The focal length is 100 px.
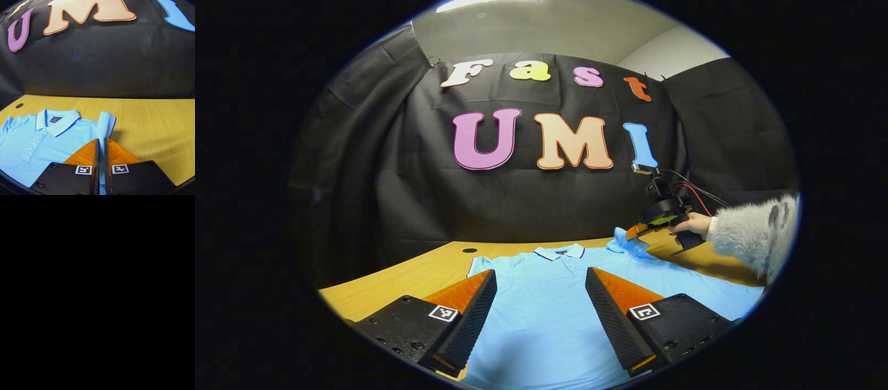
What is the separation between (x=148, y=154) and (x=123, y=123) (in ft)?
0.41

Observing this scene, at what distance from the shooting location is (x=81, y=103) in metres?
0.39

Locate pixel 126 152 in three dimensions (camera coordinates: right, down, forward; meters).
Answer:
(0.030, 0.067, 0.083)

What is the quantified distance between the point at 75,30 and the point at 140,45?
240 mm

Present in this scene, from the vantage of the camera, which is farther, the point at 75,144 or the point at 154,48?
the point at 154,48

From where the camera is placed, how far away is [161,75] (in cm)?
28.8

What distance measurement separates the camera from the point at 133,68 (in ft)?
1.00

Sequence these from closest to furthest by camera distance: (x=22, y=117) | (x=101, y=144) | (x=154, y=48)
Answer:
(x=101, y=144)
(x=154, y=48)
(x=22, y=117)

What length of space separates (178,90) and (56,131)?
485 mm

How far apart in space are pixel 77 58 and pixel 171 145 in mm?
439

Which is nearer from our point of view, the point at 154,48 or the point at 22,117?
the point at 154,48

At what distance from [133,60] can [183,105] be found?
0.29 meters

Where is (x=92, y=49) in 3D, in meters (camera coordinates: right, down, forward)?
(-0.021, -0.195, 0.298)

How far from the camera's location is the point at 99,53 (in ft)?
0.99

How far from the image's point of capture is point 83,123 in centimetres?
27.2

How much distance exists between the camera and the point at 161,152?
0.470 feet

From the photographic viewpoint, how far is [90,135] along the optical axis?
0.22 metres

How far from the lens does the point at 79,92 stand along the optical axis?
1.417 feet

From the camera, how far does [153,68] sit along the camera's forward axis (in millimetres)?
282

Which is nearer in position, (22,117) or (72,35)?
(72,35)

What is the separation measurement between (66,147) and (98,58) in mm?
329

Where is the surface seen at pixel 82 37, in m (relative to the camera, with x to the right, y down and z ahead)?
(-0.057, -0.243, 0.277)

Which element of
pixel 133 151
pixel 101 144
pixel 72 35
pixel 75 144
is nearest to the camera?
pixel 101 144
